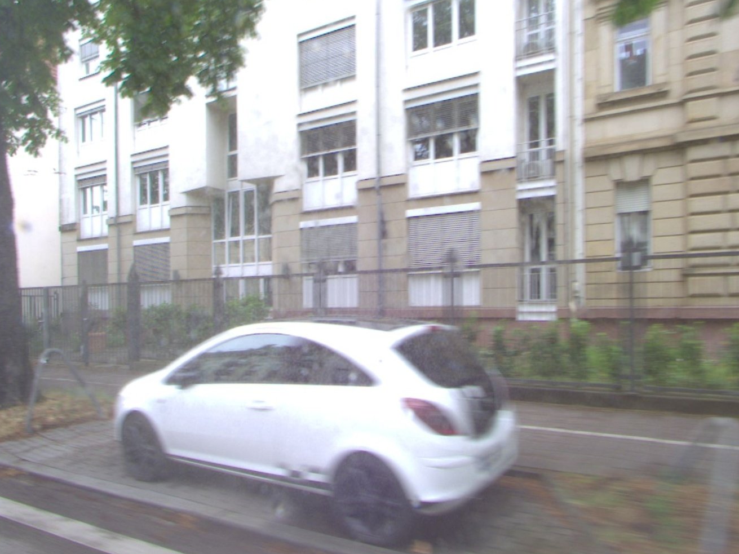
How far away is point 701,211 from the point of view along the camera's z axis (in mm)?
11914

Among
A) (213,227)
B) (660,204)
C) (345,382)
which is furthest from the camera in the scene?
(213,227)

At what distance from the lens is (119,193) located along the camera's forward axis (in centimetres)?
2218

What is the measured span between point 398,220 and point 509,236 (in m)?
3.24

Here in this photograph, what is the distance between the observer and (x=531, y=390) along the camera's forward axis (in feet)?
25.6

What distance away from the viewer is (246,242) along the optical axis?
2074 cm

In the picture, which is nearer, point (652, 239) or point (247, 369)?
point (247, 369)

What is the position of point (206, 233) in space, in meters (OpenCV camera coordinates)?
(-5.97, -1.51, 20.30)

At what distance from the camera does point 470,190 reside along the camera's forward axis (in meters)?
14.9

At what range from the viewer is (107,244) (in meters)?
22.7

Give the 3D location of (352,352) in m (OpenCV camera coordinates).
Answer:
(-0.13, 0.53, 3.96)

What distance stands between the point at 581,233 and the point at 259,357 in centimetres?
990

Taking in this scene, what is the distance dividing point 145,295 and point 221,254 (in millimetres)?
9203

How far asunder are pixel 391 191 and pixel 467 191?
222 cm

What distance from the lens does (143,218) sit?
71.7 ft

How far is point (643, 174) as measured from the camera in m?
12.7

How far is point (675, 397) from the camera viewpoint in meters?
7.05

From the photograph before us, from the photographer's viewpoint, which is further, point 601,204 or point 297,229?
point 297,229

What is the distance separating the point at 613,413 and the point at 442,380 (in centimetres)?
419

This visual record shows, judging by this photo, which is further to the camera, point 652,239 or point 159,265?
point 159,265

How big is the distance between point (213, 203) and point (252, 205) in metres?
1.49

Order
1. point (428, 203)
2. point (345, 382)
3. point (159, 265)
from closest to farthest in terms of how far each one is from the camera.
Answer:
point (345, 382) → point (428, 203) → point (159, 265)

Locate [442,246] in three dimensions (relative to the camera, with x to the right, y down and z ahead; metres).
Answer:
(1.98, -0.81, 15.16)
